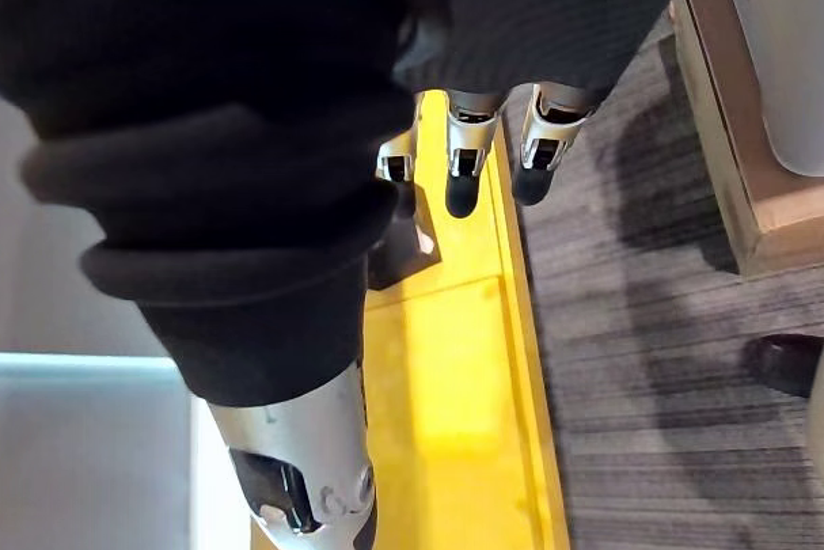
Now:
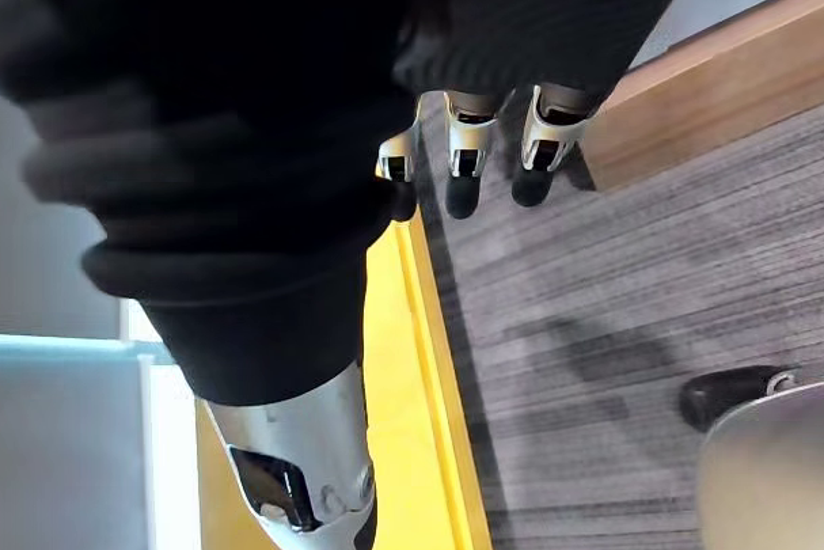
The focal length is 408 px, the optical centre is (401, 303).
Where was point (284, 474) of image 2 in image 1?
on the gripper
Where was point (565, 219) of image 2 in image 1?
[699, 295]
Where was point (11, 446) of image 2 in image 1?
[61, 474]
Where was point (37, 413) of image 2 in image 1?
[87, 438]
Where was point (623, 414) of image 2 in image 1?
[752, 542]
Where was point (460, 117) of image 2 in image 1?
on the gripper
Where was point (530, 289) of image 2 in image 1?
[644, 371]
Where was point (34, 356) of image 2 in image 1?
[86, 377]
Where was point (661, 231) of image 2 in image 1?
out of view
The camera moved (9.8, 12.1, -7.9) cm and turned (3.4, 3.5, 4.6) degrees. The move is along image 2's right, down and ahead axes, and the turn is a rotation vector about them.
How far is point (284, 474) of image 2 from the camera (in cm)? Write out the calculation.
Match in image 1: it moves with the camera, so can't triangulate
Depth by eye: about 7.3 cm
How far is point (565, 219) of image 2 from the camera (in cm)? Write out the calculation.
Match in image 1: (699, 295)
Lens distortion: small
Without the rotation = (699, 295) rotated by (-3.4, -3.5, -4.6) degrees = (662, 297)
Shift in x = 662 - 565 = 97 px
Pixels from centre = 662 - 401 = 261 px
Depth = (focal length * move right - pixels from centre * move ahead) / shift = (408 * 9.8 - 261 * (-7.9)) / 97 = (3998.4 - (-2061.9)) / 97 = 6060.3 / 97 = 62.5 cm
